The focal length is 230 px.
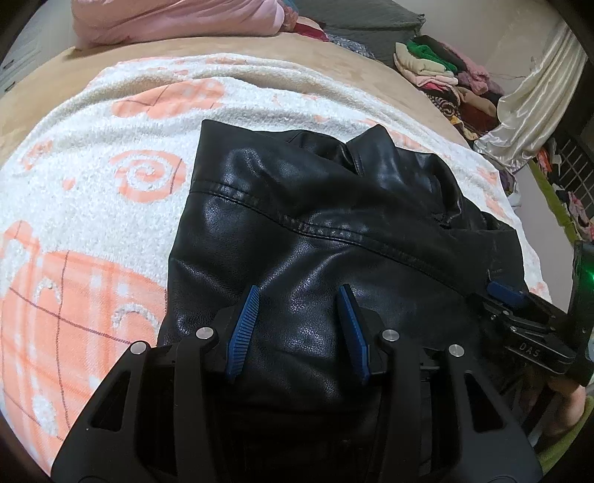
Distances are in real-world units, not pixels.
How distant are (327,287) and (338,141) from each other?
0.151m

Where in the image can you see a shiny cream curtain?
[531,104]

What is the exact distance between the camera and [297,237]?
0.395ft

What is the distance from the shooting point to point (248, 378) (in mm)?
82

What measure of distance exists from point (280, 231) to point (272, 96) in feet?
0.757

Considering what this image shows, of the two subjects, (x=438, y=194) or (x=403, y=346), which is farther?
(x=438, y=194)

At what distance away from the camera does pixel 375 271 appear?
12.4 centimetres

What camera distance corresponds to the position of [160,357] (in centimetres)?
6.2

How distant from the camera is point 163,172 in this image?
0.146 m

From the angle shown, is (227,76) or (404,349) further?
(227,76)

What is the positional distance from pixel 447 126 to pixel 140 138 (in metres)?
0.933

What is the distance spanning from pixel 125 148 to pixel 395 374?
23.1 centimetres

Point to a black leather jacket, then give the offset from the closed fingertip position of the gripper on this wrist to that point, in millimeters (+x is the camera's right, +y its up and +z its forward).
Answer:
[316,223], offset (11, 42, -5)

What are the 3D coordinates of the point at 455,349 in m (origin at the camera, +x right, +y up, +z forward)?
(0.058, -0.041, 0.060)

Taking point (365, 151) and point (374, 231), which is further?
point (365, 151)

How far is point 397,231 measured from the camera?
0.134 metres

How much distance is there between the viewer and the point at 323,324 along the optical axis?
0.334 feet

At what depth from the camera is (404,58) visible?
44.99 inches

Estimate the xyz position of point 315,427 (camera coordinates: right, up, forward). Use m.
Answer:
(0.009, -0.090, 0.079)
